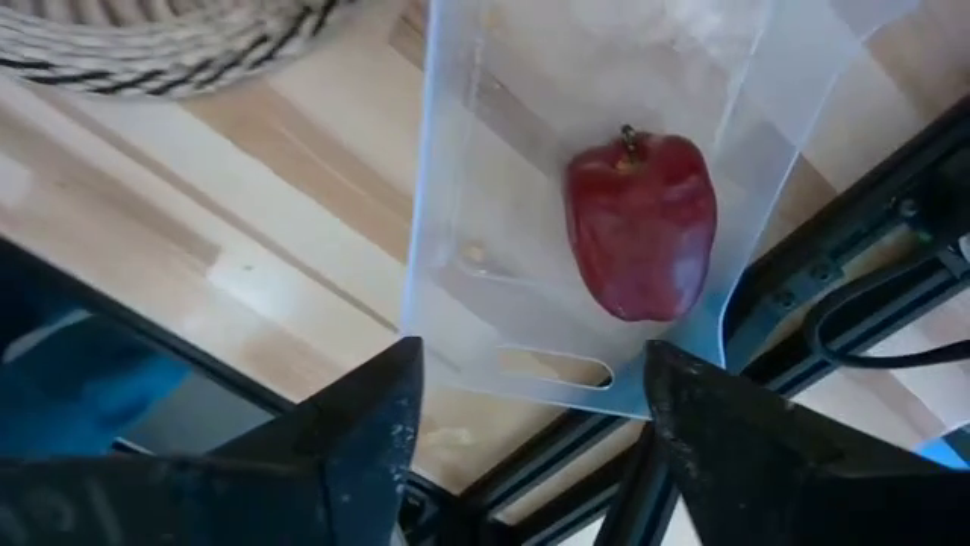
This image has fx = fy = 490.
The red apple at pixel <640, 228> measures 0.06 m across.
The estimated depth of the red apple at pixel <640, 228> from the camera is 0.20 m.
